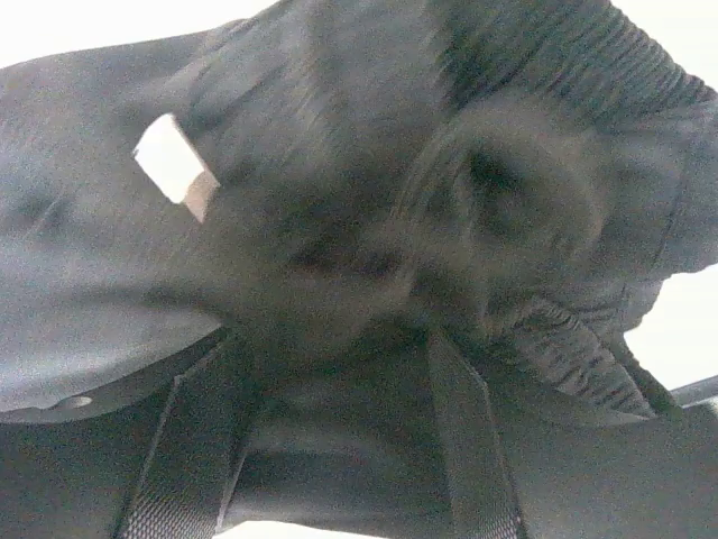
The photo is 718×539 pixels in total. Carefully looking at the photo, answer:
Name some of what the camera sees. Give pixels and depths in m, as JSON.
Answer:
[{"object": "white label", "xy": [171, 161], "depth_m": 0.109}, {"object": "bunched elastic waistband", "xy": [579, 357], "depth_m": 0.122}]

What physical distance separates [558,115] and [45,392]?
16.6 cm

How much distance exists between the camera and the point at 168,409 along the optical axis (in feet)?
0.270

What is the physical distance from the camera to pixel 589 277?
11.6 centimetres

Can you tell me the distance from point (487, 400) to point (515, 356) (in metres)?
0.046

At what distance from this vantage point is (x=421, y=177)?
0.355 feet

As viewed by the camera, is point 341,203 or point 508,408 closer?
point 508,408

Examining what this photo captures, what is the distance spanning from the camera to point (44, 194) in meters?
0.114

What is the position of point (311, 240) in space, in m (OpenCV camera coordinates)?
(-0.013, -0.009, 0.117)

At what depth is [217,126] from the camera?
10.5 centimetres

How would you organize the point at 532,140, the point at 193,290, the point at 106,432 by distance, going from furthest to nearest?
the point at 193,290 → the point at 532,140 → the point at 106,432

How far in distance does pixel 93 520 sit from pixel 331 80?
0.093 m

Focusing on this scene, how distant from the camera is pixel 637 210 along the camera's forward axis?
0.109 metres

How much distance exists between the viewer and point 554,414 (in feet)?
0.228

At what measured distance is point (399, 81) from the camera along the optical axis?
0.326 feet

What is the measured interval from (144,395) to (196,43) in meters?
0.076

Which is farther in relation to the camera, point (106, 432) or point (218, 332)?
point (218, 332)

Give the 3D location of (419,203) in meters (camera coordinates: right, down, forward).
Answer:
(0.015, -0.018, 0.111)
